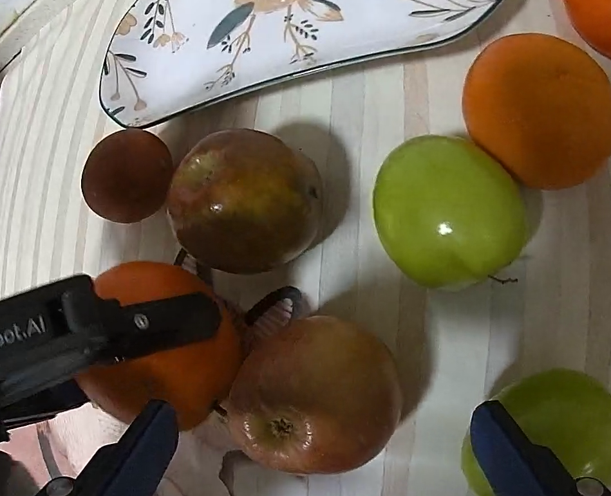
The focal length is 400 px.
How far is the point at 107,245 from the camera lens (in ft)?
0.839

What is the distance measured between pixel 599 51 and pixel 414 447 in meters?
0.213

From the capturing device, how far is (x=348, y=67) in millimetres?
198

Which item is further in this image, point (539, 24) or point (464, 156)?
point (539, 24)

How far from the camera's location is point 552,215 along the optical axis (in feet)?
0.482

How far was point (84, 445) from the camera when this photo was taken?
246mm

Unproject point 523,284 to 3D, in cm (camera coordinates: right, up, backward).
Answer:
(9.1, -1.3, -14.9)

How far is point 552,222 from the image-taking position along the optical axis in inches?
5.78

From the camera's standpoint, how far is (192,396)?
6.60 inches

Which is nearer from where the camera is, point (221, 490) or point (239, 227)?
point (239, 227)

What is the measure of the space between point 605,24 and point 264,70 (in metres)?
0.176

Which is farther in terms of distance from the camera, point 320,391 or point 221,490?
point 221,490

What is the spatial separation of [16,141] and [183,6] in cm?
27.4

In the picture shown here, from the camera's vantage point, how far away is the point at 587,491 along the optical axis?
0.055m

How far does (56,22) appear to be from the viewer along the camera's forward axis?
38.6cm

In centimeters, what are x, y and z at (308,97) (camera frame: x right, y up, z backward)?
(0.1, 8.2, -20.5)

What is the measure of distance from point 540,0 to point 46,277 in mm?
405

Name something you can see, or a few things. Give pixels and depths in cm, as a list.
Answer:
- red apple (317, 395): 11.9 cm
